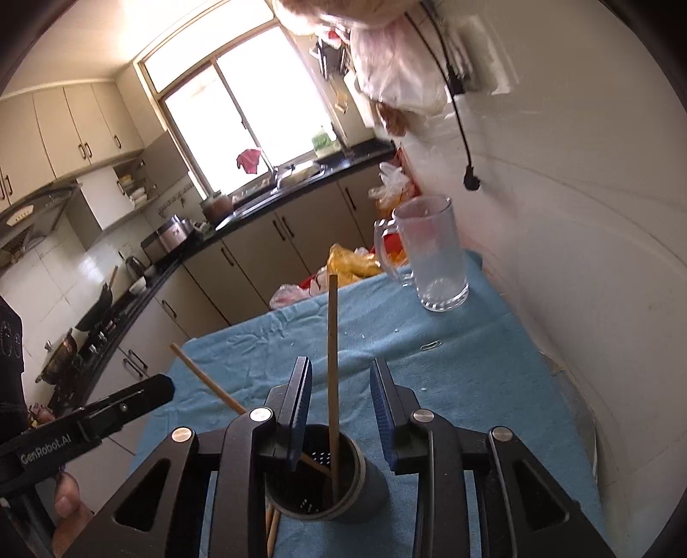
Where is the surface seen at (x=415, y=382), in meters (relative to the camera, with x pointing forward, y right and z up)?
(0.297, 0.093, -0.102)

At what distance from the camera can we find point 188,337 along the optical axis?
1.359 m

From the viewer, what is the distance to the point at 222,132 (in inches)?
61.30

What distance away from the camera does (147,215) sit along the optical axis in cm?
176.8

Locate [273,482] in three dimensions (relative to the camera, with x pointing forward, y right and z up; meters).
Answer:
(0.170, -0.053, -0.149)

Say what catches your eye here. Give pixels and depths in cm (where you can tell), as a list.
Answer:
- glass mug (430, 258)
- paperclip (431, 345): 32.7 cm
- dark cylindrical utensil holder (365, 485): 15.3 cm
- blue cloth (472, 386): 25.8 cm

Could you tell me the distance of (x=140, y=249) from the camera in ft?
5.529

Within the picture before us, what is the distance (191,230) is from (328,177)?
110.6 cm

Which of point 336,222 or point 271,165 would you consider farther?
point 271,165

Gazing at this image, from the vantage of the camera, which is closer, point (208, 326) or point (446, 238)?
point (446, 238)

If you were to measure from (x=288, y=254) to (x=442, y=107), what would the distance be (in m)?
1.212

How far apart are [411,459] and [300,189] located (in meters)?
1.357

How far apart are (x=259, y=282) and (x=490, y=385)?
1.499 m

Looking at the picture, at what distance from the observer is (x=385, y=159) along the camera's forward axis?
1.167 m

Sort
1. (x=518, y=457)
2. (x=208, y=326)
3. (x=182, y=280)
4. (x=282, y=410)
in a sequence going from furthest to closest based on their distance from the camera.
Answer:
(x=208, y=326), (x=182, y=280), (x=282, y=410), (x=518, y=457)

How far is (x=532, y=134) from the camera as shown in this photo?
227 millimetres

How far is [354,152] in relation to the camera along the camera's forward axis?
1.472m

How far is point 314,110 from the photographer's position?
1.492m
